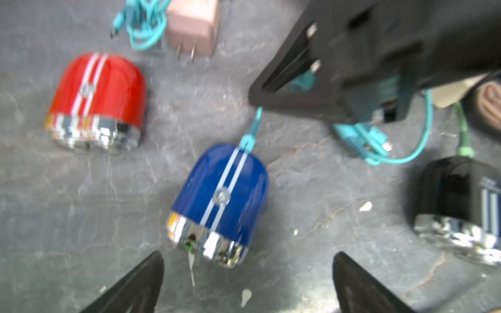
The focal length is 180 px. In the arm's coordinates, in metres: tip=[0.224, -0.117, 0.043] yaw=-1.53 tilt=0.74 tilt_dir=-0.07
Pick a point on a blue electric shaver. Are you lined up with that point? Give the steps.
Blue electric shaver: pixel (222, 195)
Where the gripper would land if lowered straight down: (247, 253)
Error right in the image ≈ -0.015 m
Error up in the image ≈ 0.032 m
Image right, in the arm's axes = (cos(yaw), sin(yaw)) = (cos(-1.53), sin(-1.53)) = (0.041, -0.999)
Image up, in the arm's axes = (-sin(yaw), cos(yaw)) = (0.999, 0.041)
Move = error right × image right + error up × image up = -0.015 × (0.041, -0.999) + 0.032 × (0.999, 0.041) = (0.031, 0.016) m
Target = tip + move = (0.224, -0.117) + (0.031, 0.016) = (0.255, -0.101) m
Distance to move = √(0.031² + 0.016²) = 0.035 m
Lined up (within 0.02 m)? 0.035 ≥ 0.02, so no
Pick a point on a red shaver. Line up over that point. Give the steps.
Red shaver: pixel (100, 94)
Where the gripper would land if lowered straight down: (247, 253)
Error right in the image ≈ -0.100 m
Error up in the image ≈ 0.095 m
Image right, in the arm's axes = (cos(yaw), sin(yaw)) = (cos(-1.53), sin(-1.53)) = (0.041, -0.999)
Image up, in the arm's axes = (-sin(yaw), cos(yaw)) = (0.999, 0.041)
Move = error right × image right + error up × image up = -0.100 × (0.041, -0.999) + 0.095 × (0.999, 0.041) = (0.091, 0.104) m
Target = tip + move = (0.224, -0.117) + (0.091, 0.104) = (0.315, -0.013) m
Distance to move = √(0.091² + 0.104²) = 0.138 m
Lined up already (within 0.02 m)? 0.138 ≥ 0.02, so no
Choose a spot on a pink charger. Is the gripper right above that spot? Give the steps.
Pink charger: pixel (192, 24)
Where the gripper would land if lowered straight down: (247, 253)
Error right in the image ≈ -0.045 m
Error up in the image ≈ 0.166 m
Image right, in the arm's axes = (cos(yaw), sin(yaw)) = (cos(-1.53), sin(-1.53)) = (0.041, -0.999)
Image up, in the arm's axes = (-sin(yaw), cos(yaw)) = (0.999, 0.041)
Move = error right × image right + error up × image up = -0.045 × (0.041, -0.999) + 0.166 × (0.999, 0.041) = (0.164, 0.052) m
Target = tip + move = (0.224, -0.117) + (0.164, 0.052) = (0.388, -0.065) m
Distance to move = √(0.164² + 0.052²) = 0.172 m
Lined up (within 0.02 m)? 0.172 ≥ 0.02, so no
